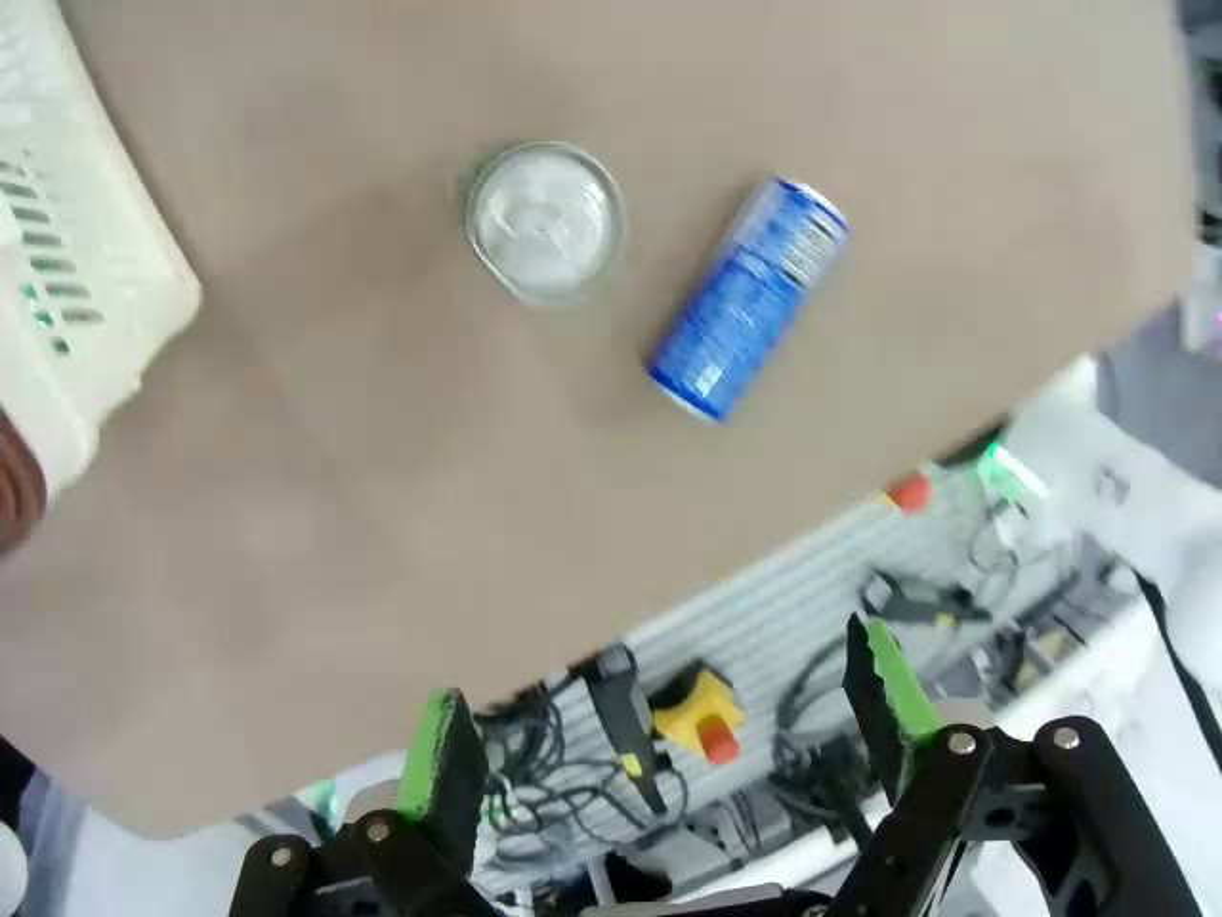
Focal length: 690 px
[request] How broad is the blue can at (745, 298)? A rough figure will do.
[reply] Looks like 5 cm.
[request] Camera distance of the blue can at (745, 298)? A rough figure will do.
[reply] Roughly 35 cm from the viewpoint.
